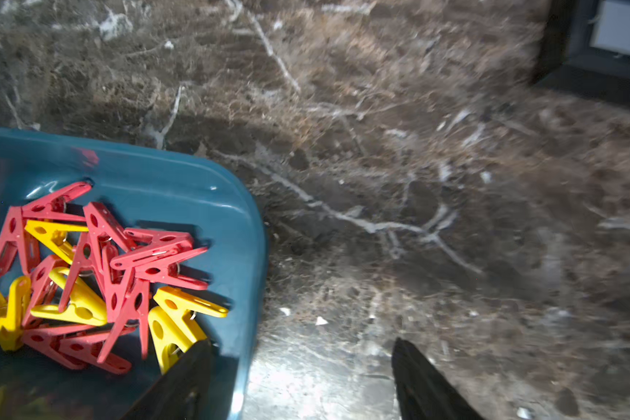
Give the horizontal direction the red clothespin seen at [47, 207] has to move in to be centred in the image.
(A) left (B) right
Answer:
(B)
If the gripper wants to steer clear of the yellow clothespin seen at [8, 327], which way should it move laterally?
(A) left (B) right
Answer:
(B)
If the robot picked up the red clothespin seen at [47, 207] and carried it over to the yellow clothespin seen at [8, 327], would it move up or down in the image?
(A) up (B) down
Answer:
(B)
